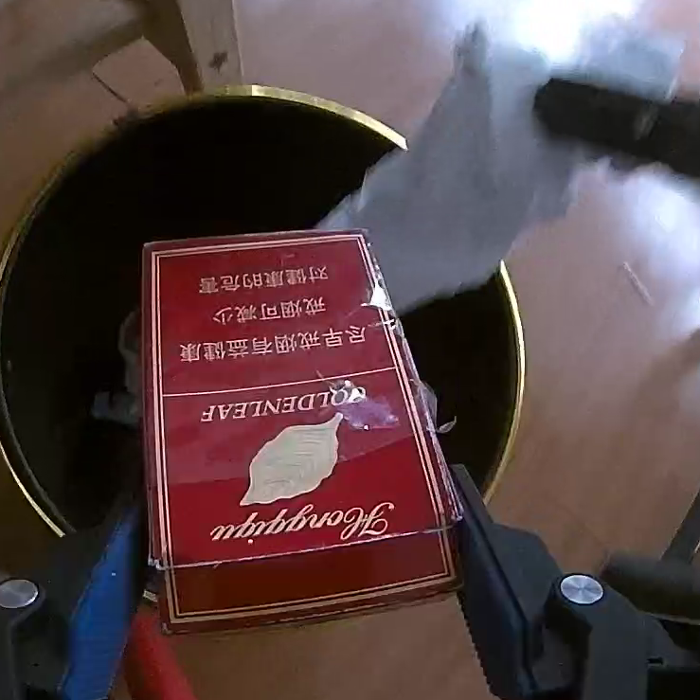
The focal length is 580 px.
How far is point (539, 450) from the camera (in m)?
0.566
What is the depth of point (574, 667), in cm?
6.3
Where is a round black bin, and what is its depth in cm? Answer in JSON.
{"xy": [62, 289], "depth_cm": 28.9}
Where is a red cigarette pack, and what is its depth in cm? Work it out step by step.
Pixel: (290, 421)
Endpoints: (142, 440), (431, 415)
Apparent size = √((431 - 142)² + (440 - 415)²) = 290 px
Physical size ≈ 5.8 cm
Depth = focal length · physical size / apparent size = 580 · 5.8 / 290 = 11.6 cm
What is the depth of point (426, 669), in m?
0.484
